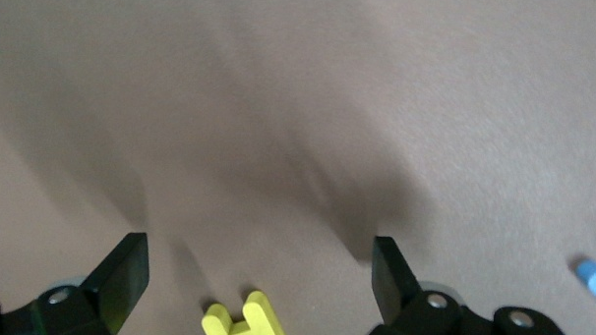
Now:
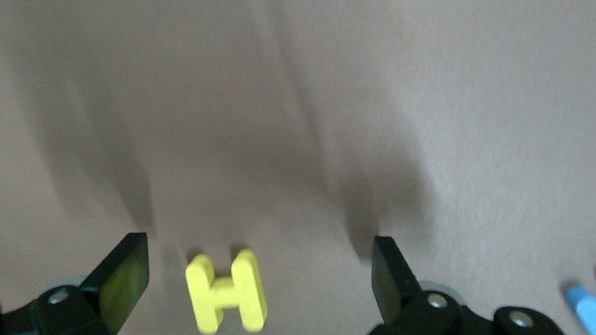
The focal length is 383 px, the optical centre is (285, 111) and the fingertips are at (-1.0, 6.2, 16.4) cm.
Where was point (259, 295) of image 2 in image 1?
[275, 333]
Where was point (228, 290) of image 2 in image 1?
[245, 333]
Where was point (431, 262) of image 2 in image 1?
[432, 266]
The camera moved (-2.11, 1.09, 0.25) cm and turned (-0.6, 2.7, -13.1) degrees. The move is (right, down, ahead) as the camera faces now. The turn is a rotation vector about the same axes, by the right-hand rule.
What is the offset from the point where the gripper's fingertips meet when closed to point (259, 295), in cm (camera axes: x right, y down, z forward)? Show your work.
Same point in image 1: (275, 333)
Lens distortion: small
With the camera's turn undone = (275, 333) rotated by (0.6, -2.7, 13.1) degrees = (208, 319)
Disparity in x = 208 − 259 = -51 px
Pixels from centre = 208 − 285 = -77 px
Depth = (focal length × move right − pixels from centre × move ahead) / disparity = (383 × (-2.11) − (-77) × 0.25) / (-51) = (-808.13 − (-19.25)) / (-51) = -788.88 / (-51) = 15.5 cm
Right of the camera = (x − centre x) × depth / focal length = (259 − 285) × 15.5 / 383 = -1.1 cm
Down from the camera = (y − centre y) × depth / focal length = (295 − 111) × 15.5 / 383 = 7.4 cm
From the fingertips = (right, down, depth) − fingertips = (-1.1, 7.4, 15.5) − (-1.0, 6.2, 16.4) = (-0.1, 1.2, -0.9) cm
Between the fingers? maybe
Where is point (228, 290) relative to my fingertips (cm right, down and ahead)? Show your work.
Same point in image 1: (245, 333)
Lens distortion: small
With the camera's turn undone = (245, 333) rotated by (0.6, -2.7, 13.1) degrees = (178, 313)
Disparity in x = 178 − 228 = -50 px
Pixels from centre = 178 − 285 = -107 px
Depth = (focal length × move right − pixels from centre × move ahead) / disparity = (383 × (-2.11) − (-107) × 0.25) / (-50) = (-808.13 − (-26.75)) / (-50) = -781.38 / (-50) = 15.6 cm
Right of the camera = (x − centre x) × depth / focal length = (228 − 285) × 15.6 / 383 = -2.3 cm
Down from the camera = (y − centre y) × depth / focal length = (290 − 111) × 15.6 / 383 = 7.3 cm
From the fingertips = (right, down, depth) − fingertips = (-2.3, 7.3, 15.6) − (-1.0, 6.2, 16.4) = (-1.3, 1.1, -0.8) cm
Between the fingers? maybe
